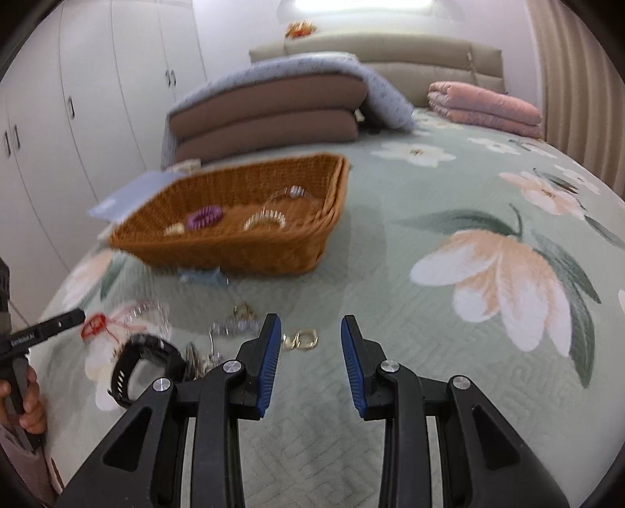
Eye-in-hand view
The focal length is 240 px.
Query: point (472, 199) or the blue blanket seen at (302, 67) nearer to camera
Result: Point (472, 199) is in front.
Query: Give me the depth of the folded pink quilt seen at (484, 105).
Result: The folded pink quilt seen at (484, 105) sits about 75.5 cm away.
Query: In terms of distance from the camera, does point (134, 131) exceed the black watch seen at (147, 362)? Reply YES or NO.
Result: YES.
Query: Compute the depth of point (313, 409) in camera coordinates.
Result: Around 12.5 cm.
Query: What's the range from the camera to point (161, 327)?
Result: Close to 19.2 cm.
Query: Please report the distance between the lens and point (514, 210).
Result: It's about 24.9 cm away.
